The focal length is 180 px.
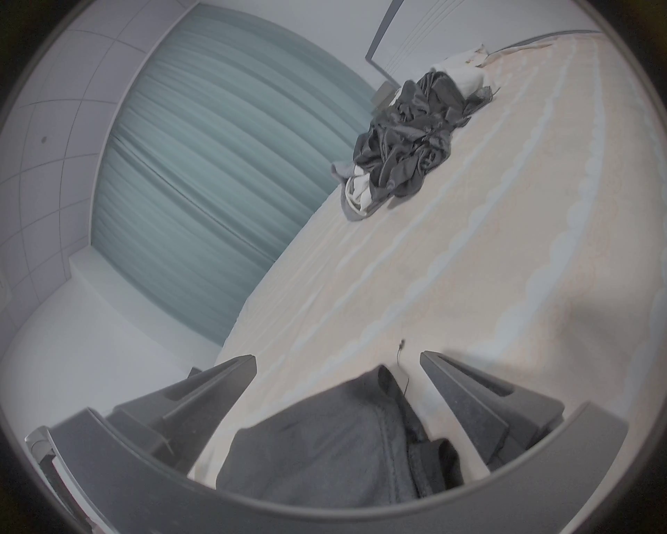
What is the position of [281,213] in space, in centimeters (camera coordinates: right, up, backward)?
(-43.4, 45.7, -147.0)

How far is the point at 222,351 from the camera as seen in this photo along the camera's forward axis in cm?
95.2

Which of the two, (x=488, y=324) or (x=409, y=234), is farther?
(x=409, y=234)

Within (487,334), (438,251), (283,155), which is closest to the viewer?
(487,334)

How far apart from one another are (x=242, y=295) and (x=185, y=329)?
1.152 metres

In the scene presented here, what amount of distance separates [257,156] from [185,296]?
1779mm

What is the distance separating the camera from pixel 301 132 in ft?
3.898

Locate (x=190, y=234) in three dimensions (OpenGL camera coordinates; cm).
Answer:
(-138.9, 32.0, -145.9)

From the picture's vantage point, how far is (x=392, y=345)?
0.135 m

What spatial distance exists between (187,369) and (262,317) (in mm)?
2231

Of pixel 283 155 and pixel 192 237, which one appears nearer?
pixel 283 155

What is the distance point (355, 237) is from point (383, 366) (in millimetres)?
242

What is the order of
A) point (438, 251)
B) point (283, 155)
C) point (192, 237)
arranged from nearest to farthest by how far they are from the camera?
1. point (438, 251)
2. point (283, 155)
3. point (192, 237)

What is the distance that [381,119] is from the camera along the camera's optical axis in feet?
0.973

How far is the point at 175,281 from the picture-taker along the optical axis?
166.8 centimetres

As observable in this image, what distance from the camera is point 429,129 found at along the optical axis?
0.247m

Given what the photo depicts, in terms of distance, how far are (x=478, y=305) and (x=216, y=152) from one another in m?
1.787

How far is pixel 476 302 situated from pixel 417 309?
0.047 m

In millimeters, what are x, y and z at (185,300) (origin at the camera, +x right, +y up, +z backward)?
(-1796, -400, -1792)

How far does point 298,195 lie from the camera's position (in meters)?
1.414

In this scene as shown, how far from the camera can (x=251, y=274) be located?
5.611ft

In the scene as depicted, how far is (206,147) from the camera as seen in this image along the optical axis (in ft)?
3.705

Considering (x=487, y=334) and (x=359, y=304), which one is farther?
(x=359, y=304)
